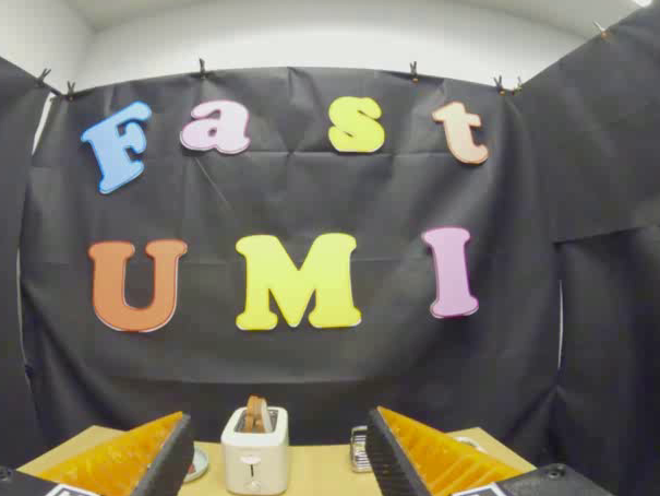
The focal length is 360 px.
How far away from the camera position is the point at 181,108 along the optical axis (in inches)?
42.80

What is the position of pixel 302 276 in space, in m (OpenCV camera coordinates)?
(-0.073, 0.090, 0.973)

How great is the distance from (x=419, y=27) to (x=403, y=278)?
4.554 ft

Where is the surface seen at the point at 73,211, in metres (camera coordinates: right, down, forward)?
(-0.827, -0.158, 0.950)

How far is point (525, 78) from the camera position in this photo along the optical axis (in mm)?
1325

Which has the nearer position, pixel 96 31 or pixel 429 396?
pixel 429 396

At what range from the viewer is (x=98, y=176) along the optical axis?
39.10 inches

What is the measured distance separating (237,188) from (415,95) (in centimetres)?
76.3

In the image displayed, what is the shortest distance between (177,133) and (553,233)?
133.6 cm

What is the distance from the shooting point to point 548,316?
1019 mm

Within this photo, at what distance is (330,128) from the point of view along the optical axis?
1.110 meters

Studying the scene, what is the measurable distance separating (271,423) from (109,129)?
3.913 feet

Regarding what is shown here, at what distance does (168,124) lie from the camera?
3.499 ft

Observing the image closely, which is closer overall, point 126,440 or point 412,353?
point 126,440

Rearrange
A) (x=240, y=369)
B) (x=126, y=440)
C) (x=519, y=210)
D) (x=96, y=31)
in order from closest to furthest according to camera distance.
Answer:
1. (x=126, y=440)
2. (x=240, y=369)
3. (x=519, y=210)
4. (x=96, y=31)

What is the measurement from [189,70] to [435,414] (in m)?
1.645

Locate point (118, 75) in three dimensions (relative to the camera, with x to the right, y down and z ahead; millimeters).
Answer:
(-876, -897, 1191)

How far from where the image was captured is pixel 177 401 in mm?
835

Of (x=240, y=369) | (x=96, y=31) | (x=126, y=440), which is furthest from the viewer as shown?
(x=96, y=31)

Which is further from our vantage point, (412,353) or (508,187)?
(508,187)

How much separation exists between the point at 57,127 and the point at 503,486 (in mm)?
1547

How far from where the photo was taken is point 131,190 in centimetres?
99.3

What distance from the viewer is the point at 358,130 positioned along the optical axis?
1122 mm
